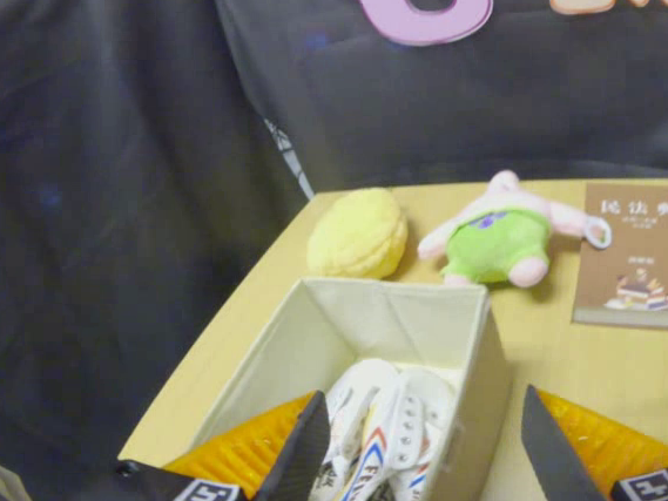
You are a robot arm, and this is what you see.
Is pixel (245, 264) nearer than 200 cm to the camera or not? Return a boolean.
True
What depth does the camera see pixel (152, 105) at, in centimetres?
75.2 cm.
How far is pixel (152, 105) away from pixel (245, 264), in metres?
0.512 m.
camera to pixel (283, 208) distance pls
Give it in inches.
42.1 in.
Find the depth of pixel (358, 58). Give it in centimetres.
75.2 cm.
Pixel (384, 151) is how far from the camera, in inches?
35.0 in.
